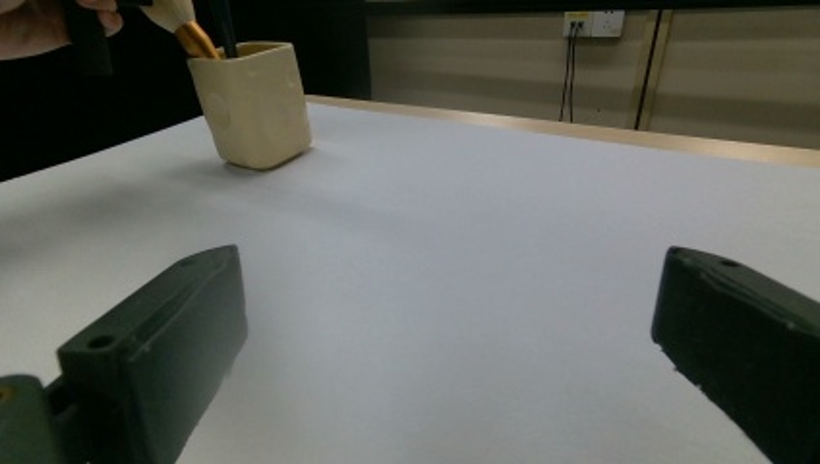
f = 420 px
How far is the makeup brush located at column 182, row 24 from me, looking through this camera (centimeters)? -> 37.4
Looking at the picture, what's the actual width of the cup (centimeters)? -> 9.5
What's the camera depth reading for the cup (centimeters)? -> 37.5
